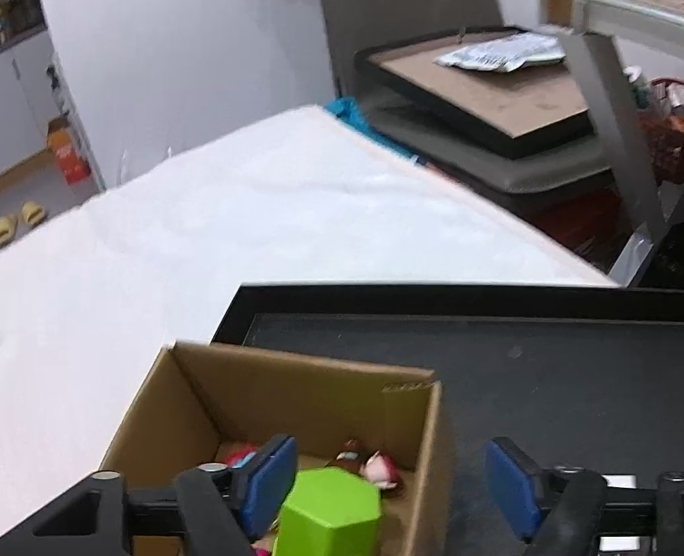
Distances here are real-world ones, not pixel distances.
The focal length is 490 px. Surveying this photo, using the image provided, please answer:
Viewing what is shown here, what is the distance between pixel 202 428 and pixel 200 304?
168 mm

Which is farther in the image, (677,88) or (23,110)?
(23,110)

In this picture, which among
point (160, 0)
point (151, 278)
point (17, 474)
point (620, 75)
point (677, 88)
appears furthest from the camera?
point (160, 0)

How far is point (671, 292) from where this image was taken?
296mm

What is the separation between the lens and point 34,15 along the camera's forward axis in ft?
6.58

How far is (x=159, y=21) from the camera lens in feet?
4.23

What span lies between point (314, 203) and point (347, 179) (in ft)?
0.18

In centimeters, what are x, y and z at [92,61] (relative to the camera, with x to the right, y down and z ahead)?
(-76.2, -66.2, 125.3)

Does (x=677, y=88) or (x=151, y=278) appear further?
(x=677, y=88)

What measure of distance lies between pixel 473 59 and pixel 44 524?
808 millimetres

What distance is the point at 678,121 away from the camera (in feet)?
1.63

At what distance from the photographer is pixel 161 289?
45.9 cm

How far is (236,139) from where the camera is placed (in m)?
0.70

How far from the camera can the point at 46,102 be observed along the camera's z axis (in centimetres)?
210.1

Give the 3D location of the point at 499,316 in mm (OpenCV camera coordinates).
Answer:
(113, 27, 343)

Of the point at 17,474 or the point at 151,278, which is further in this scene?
the point at 151,278

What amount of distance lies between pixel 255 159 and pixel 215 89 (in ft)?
3.33

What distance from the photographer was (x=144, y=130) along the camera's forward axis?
4.727ft

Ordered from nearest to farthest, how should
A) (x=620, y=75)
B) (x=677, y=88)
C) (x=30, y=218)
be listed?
(x=620, y=75) → (x=677, y=88) → (x=30, y=218)

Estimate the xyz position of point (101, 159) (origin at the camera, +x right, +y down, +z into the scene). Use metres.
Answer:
(-0.770, -0.390, 1.416)

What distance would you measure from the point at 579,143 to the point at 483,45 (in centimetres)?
27.9

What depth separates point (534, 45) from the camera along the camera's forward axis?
725mm

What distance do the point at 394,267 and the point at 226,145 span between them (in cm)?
39.5
